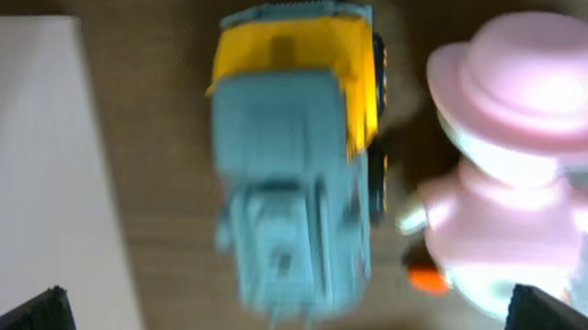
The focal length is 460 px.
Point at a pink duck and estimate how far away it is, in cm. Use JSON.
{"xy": [549, 105], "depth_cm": 12.8}
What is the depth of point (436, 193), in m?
0.17
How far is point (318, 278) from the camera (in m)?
0.14
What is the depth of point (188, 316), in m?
0.25
